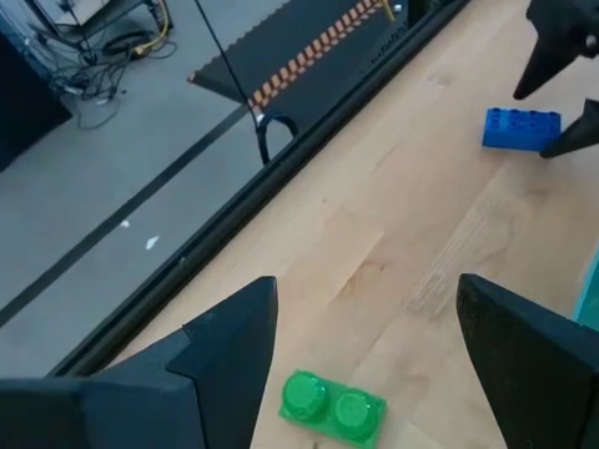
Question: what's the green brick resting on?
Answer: a light wooden tabletop

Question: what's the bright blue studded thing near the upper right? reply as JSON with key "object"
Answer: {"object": "toy building brick"}

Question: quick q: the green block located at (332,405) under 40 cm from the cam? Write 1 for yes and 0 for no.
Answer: 1

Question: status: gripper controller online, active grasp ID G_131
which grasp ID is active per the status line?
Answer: G_131

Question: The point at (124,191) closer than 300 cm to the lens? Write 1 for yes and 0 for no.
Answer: 1

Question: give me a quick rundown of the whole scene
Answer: A wrist camera looks down at a light wood table with a green toy brick near its black gripper fingers and a blue one farther off, by another pair of dark gripper tips. A teal edge of something shows at the right. Past the table's black edge there's a grey floor with a dark mat and a tangle of cables.

